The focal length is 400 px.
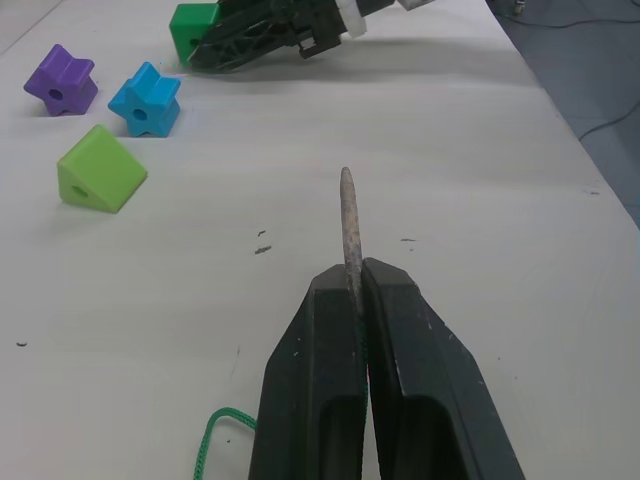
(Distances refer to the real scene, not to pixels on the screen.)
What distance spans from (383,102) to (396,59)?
58 mm

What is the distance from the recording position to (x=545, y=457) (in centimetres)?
11.6

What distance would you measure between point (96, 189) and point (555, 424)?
204 mm

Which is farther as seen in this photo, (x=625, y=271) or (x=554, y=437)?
(x=625, y=271)

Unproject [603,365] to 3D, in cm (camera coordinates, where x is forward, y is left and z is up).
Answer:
(13.3, -9.8, -4.3)

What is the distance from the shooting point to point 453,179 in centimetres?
19.4

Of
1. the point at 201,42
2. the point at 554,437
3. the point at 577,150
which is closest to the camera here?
the point at 554,437

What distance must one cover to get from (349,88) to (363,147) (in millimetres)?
62

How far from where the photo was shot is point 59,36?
0.328m

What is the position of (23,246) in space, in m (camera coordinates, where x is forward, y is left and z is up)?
(0.180, 0.136, -0.003)

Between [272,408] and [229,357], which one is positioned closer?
[272,408]

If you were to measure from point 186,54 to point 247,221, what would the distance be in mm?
152

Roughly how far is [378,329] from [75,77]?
25.3 centimetres

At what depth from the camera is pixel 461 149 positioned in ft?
0.687

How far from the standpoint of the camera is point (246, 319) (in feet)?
0.489

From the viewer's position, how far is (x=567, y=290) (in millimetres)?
153

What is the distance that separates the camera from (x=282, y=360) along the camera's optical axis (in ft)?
0.223

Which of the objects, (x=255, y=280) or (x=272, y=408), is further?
(x=255, y=280)

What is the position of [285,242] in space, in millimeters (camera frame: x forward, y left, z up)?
(172, 14, -1)

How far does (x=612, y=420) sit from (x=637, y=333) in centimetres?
3.7

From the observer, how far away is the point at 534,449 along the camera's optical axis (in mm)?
118

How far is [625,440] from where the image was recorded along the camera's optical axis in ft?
0.388

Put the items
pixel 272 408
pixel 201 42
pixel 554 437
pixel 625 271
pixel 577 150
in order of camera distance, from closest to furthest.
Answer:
pixel 272 408 → pixel 554 437 → pixel 625 271 → pixel 577 150 → pixel 201 42
